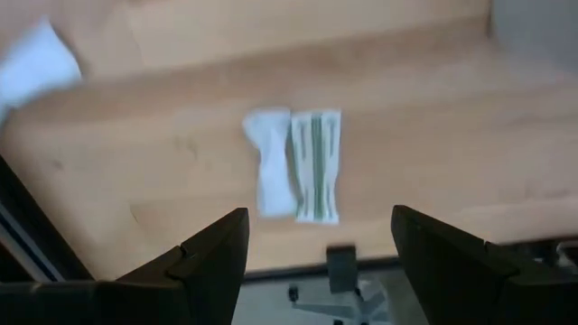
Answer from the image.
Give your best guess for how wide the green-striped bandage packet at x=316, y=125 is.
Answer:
About 31 mm, judging by the image.
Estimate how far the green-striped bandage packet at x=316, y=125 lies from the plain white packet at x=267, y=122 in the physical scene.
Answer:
The distance is about 32 mm.
